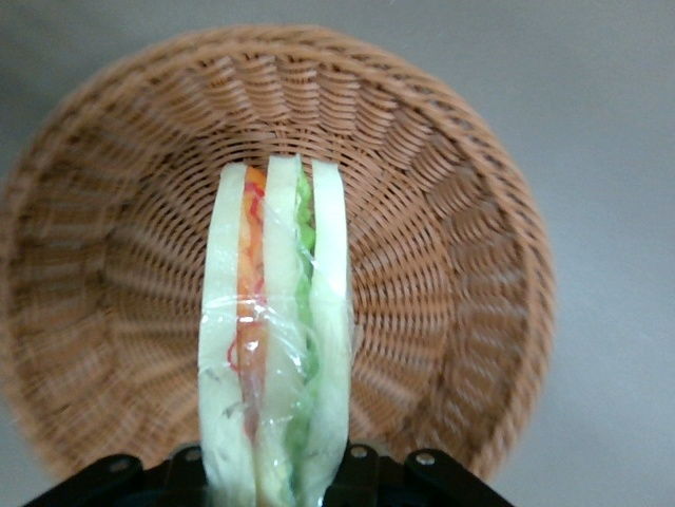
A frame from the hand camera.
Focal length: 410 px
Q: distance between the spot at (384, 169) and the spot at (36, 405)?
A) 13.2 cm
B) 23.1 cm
B
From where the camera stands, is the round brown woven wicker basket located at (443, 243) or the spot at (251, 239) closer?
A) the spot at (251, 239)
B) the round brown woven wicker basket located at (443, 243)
A
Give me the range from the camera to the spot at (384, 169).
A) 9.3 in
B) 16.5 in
A
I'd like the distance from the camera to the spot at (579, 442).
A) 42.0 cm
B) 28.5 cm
B
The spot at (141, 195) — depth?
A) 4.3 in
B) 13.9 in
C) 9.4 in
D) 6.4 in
C
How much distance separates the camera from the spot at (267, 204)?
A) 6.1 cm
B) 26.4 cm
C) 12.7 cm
C
